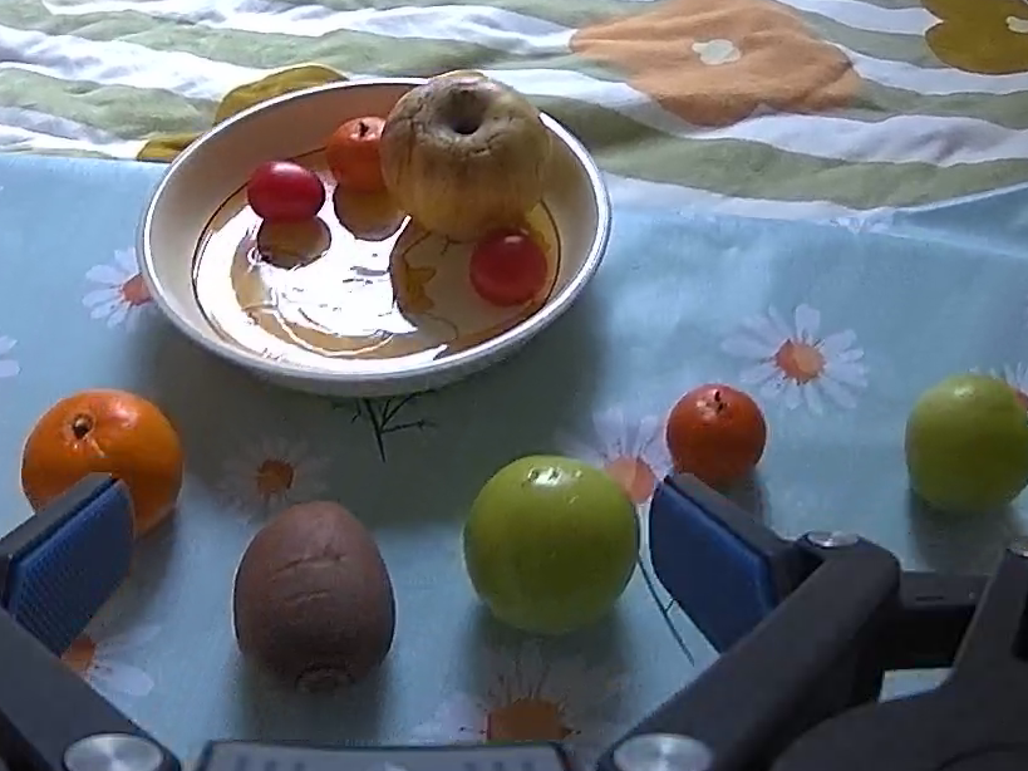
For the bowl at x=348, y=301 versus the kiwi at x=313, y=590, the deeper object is the bowl.
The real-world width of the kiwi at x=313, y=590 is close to 48 mm.
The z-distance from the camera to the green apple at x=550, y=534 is 262 mm.
